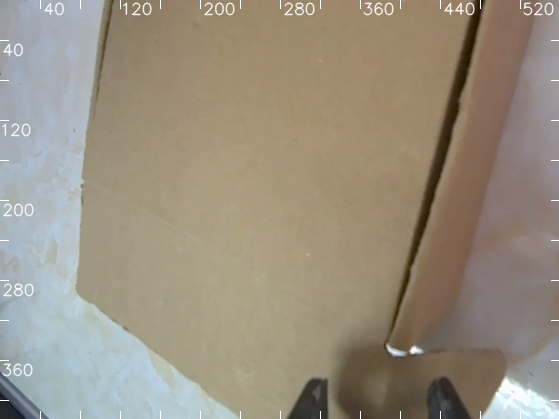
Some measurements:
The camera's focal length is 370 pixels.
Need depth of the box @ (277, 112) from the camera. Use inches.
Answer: 4.3
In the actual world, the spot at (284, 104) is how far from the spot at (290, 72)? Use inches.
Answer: 0.3
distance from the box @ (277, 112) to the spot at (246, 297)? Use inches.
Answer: 2.1
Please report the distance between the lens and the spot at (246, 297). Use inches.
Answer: 4.7
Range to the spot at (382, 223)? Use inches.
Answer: 3.5
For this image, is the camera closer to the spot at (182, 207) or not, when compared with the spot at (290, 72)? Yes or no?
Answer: no
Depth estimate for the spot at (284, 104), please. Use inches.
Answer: 4.2
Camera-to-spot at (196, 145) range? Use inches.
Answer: 5.2
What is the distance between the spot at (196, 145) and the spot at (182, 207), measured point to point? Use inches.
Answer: 0.8
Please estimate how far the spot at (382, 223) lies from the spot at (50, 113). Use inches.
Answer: 12.0
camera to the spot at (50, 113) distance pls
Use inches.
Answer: 12.7
